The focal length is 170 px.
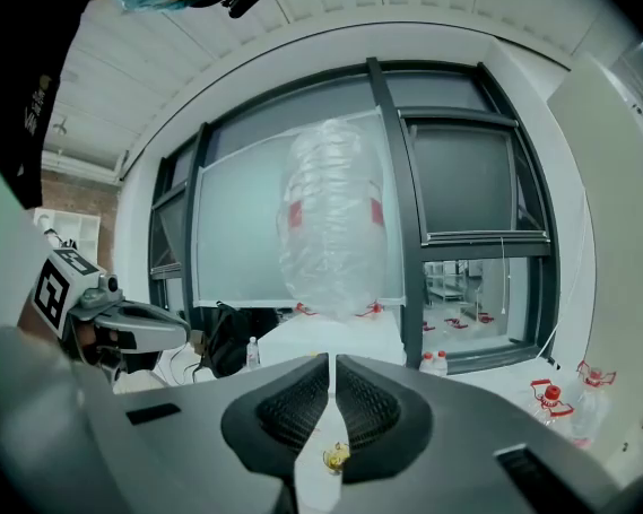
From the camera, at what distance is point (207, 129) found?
1508 mm

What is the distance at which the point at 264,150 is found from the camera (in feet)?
4.061

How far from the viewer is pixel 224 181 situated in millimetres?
1361

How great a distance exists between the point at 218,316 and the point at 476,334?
6.283ft

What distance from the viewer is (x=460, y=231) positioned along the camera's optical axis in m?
0.764

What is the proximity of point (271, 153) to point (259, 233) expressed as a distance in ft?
2.107

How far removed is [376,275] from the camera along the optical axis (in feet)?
1.122

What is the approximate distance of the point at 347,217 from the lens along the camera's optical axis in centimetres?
33.0

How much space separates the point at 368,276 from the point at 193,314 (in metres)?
1.700

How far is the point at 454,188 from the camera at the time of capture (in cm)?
79.6

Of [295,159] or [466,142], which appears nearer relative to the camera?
[295,159]

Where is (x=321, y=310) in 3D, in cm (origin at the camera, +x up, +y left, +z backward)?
(-11.2, 0.1, -35.0)

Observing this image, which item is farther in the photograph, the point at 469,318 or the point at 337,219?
the point at 469,318

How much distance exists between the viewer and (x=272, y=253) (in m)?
1.131

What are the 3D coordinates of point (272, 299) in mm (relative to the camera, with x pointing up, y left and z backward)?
(-286, 329, -1108)

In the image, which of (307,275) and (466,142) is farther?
(466,142)

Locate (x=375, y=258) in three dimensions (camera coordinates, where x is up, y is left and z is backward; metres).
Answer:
(-0.002, -0.111, -0.340)

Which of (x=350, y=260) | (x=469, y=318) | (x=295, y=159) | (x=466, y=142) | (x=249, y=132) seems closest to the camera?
(x=350, y=260)

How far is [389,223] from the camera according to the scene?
89.1 cm

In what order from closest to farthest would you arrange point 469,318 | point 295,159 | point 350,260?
point 350,260 < point 295,159 < point 469,318

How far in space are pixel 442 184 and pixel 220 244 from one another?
5.302ft

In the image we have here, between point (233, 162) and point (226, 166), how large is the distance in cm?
8.5

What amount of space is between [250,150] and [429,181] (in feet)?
4.538
